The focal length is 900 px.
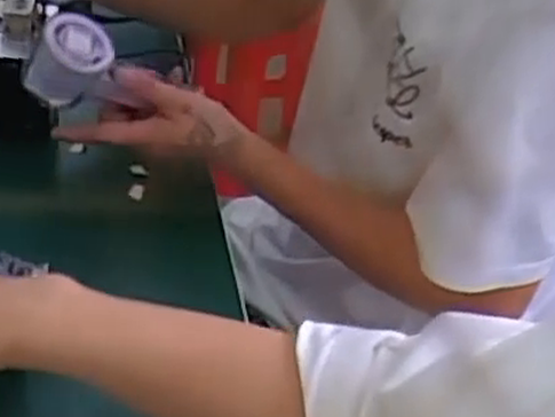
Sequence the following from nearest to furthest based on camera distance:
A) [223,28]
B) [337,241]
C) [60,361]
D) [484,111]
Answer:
[60,361] < [484,111] < [337,241] < [223,28]

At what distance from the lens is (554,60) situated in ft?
1.921

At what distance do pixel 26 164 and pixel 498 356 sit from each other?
0.536m

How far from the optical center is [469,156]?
0.652m

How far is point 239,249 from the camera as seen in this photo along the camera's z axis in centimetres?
98.0

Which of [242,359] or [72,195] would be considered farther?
[72,195]

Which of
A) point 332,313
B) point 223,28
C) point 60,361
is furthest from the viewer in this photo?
point 223,28

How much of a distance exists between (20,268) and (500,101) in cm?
35.2

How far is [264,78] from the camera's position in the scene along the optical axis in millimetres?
2246

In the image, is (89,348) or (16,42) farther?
(16,42)

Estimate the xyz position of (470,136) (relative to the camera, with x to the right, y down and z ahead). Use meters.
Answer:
(0.139, -0.051, 0.646)

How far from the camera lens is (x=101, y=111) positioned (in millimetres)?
747

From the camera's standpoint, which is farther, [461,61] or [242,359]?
[461,61]

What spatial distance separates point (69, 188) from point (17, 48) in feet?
0.435

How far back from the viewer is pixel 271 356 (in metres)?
0.503

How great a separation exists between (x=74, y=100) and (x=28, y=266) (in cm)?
17.0

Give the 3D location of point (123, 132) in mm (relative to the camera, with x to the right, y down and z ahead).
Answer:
(-128, -63, 740)

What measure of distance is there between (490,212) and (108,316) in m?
0.293

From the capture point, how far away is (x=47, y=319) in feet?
1.604

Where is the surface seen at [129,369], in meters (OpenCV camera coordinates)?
(-0.081, 0.088, 0.496)

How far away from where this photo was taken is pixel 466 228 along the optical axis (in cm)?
66.2

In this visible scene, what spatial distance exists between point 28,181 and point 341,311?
1.004ft

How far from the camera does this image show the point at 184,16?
983 millimetres
